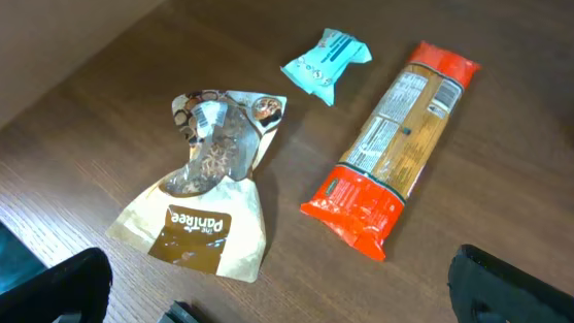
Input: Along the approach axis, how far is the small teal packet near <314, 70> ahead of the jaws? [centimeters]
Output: 35.2
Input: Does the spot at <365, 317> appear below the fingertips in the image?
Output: yes
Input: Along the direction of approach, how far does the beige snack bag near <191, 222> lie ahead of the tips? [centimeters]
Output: 20.6
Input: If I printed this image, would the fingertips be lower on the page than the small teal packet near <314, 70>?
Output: yes
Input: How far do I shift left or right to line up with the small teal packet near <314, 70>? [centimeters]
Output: 3.2 right
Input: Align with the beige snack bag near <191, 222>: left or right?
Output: left
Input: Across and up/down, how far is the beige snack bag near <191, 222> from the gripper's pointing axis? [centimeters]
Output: 10.2 left, then 15.0 down
